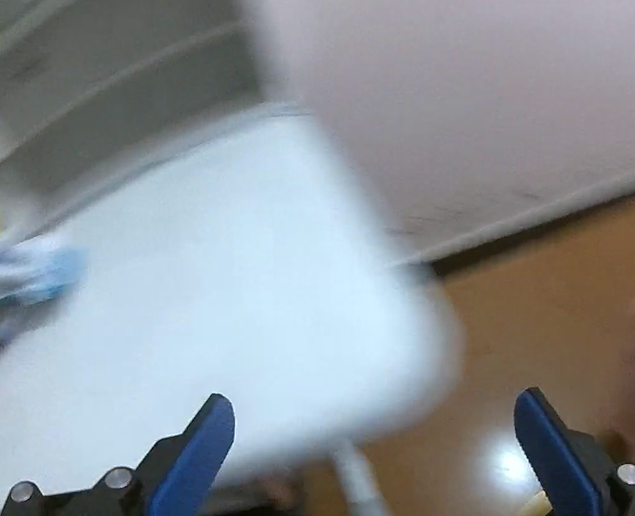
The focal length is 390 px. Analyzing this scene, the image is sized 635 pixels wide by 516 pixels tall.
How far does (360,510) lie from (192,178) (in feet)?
2.10

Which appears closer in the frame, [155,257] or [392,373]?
[392,373]

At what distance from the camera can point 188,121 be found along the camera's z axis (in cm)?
54.1

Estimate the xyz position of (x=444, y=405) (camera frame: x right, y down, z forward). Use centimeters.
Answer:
(27.0, 31.7, 75.5)

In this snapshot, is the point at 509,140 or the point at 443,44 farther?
the point at 509,140

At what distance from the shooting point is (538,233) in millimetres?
994

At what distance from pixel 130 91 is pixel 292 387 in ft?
1.93

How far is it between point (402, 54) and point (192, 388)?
67.7 centimetres

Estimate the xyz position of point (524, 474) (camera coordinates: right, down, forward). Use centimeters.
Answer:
(39.6, 42.3, 58.8)

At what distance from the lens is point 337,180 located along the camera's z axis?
28.4 centimetres

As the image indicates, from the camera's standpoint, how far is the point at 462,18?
1.992 feet

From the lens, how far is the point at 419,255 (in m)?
0.95

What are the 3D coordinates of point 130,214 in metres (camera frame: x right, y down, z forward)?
(-0.194, -0.048, 0.364)

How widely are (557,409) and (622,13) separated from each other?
1008 mm

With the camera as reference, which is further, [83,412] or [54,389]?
[54,389]

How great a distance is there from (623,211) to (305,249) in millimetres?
1293

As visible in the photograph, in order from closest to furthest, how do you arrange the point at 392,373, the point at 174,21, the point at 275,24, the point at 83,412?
1. the point at 392,373
2. the point at 83,412
3. the point at 174,21
4. the point at 275,24

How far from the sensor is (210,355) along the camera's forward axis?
198mm

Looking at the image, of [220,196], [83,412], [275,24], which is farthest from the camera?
[275,24]

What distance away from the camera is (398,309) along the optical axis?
0.605ft

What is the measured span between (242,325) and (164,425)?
70 mm

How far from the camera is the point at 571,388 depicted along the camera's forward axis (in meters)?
0.68

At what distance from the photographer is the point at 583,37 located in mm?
643
